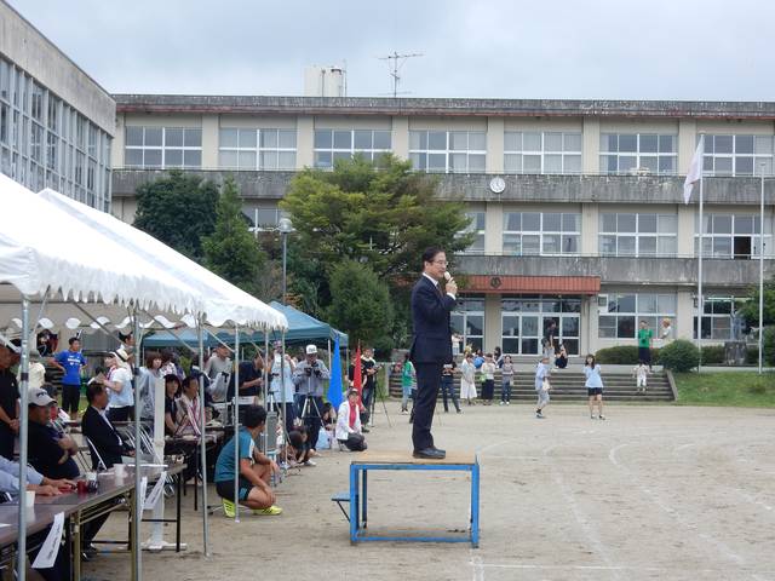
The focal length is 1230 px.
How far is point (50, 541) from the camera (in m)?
7.852
